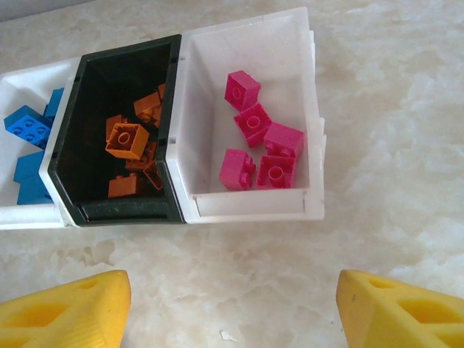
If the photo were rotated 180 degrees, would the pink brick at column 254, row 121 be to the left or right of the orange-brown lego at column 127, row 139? left
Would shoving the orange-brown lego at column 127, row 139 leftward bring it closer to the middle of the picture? no
